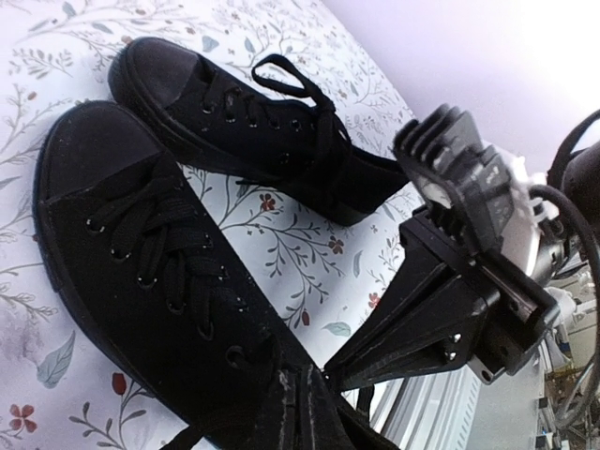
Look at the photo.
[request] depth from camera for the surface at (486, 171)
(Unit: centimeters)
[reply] Looks like 8.3 cm.
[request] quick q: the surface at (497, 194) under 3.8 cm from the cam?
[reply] Nope.
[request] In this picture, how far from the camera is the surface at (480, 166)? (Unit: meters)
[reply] 0.082 m.
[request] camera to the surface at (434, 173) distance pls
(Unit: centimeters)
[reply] Looks like 8.8 cm.
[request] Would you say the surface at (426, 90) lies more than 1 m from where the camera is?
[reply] Nope.
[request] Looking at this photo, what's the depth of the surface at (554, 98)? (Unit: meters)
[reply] Approximately 0.483 m.
